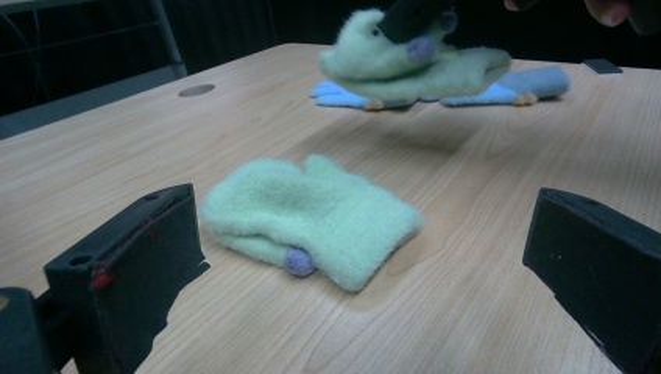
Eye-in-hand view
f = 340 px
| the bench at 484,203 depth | 20 centimetres |
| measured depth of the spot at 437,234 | 18 centimetres |
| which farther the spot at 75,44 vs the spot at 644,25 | the spot at 75,44 |
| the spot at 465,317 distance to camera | 14 centimetres |
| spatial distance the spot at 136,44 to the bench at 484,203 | 174 centimetres |
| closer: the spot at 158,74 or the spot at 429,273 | the spot at 429,273 |
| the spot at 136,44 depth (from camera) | 150 centimetres |
